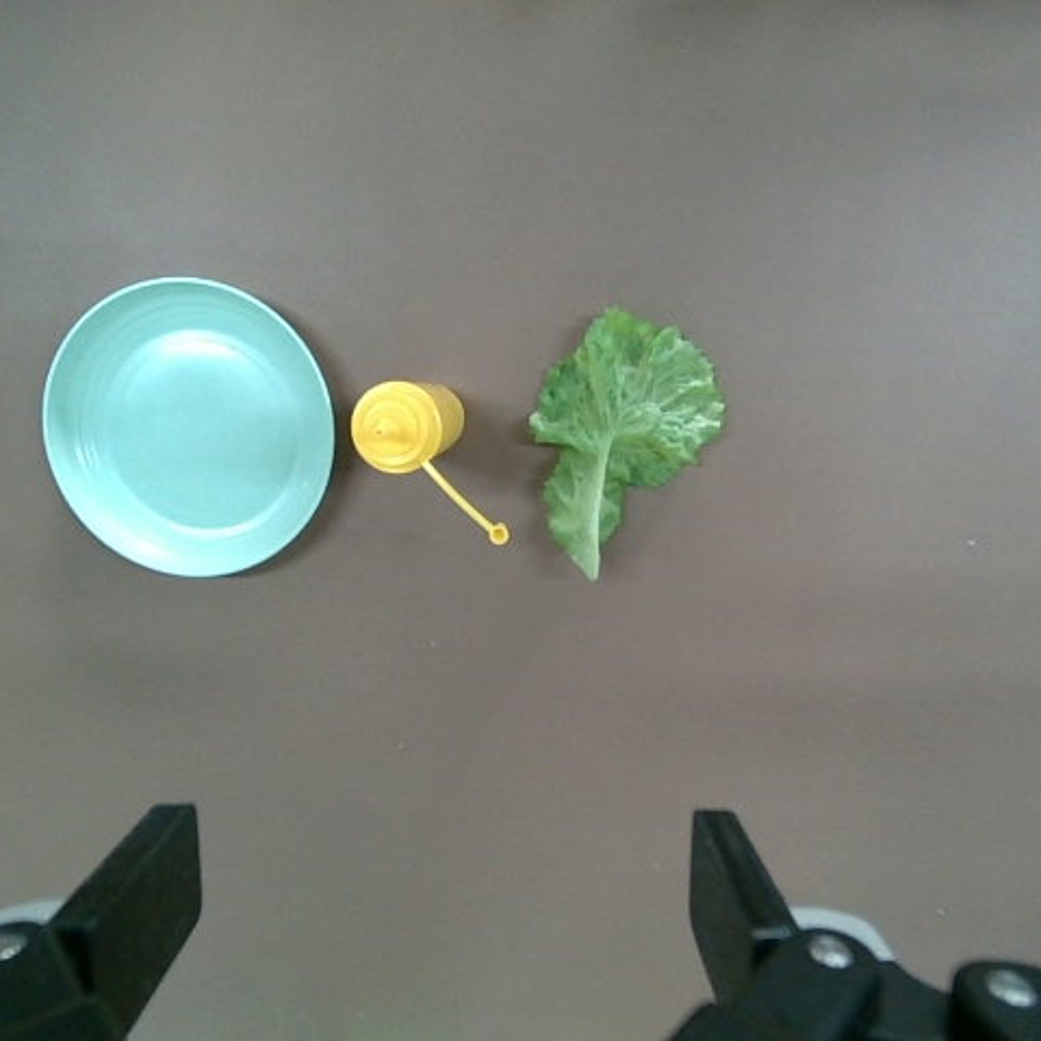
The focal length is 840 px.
What's the minimum gripper opening that fits around the plate located at [187, 417]?
(A) 10 centimetres
(B) 20 centimetres
B

Judging from the image, how far is the yellow squeeze bottle located at [404, 423] from the plate located at [187, 417]?
(A) 12 centimetres
(B) 7 centimetres
(C) 23 centimetres
(D) 42 centimetres
C

How far away from the viewer does the plate located at [187, 417] sit?
(A) 124 centimetres
(B) 58 centimetres
B

